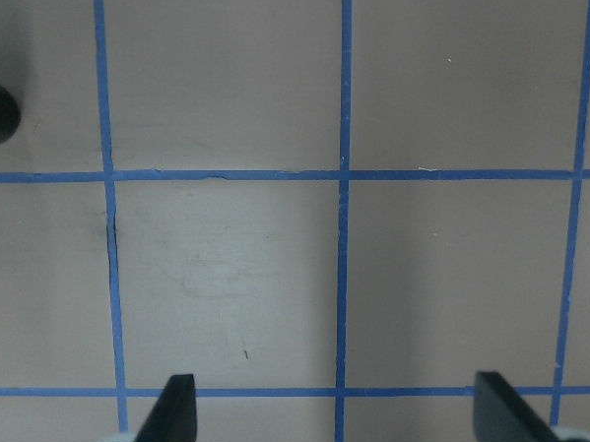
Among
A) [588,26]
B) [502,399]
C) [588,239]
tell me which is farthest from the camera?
[588,239]

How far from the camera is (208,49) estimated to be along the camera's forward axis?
0.45m

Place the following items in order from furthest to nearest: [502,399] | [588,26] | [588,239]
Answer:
1. [588,239]
2. [588,26]
3. [502,399]

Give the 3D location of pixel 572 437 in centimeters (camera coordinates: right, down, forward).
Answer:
(31.2, 24.4, 50.9)

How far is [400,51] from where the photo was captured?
446 millimetres

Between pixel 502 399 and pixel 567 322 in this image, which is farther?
pixel 567 322

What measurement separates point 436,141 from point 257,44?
20.3 centimetres

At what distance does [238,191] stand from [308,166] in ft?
0.25

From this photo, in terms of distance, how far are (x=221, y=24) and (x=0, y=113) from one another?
22.5 centimetres

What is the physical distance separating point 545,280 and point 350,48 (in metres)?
0.32

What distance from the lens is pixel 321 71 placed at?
0.45 metres

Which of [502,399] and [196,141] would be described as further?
[196,141]

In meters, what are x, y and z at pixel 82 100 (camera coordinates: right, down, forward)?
(-0.212, -0.120, 0.454)

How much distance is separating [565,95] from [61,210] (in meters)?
0.53

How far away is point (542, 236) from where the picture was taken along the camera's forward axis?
0.47 m

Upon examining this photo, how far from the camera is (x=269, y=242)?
475 millimetres

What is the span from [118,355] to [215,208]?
0.19 meters

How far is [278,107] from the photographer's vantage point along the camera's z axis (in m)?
0.45

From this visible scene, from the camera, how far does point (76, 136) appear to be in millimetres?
459

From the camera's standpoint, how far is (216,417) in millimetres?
505

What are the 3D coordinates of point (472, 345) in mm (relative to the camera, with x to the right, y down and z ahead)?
(192, 134, 492)

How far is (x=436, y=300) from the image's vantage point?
48.5 centimetres
